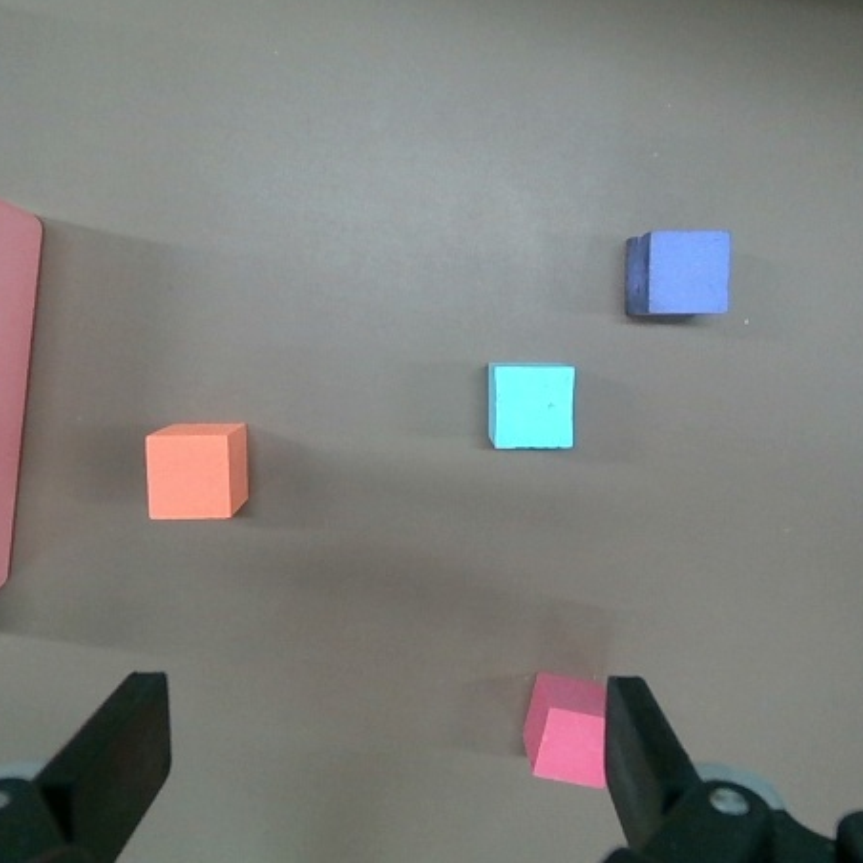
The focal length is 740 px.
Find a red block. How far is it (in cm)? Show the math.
Pixel: (566, 724)
Edges: (564, 676), (564, 779)
Size in pixels = 779 − 676 = 103 px
Actual size ≈ 7.9 cm
Distance from the camera = focal length × actual size ÷ size in pixels = 740 × 7.9 ÷ 103 = 56.8 cm
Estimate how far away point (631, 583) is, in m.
0.620
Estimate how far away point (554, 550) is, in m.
0.615
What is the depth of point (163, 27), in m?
0.556
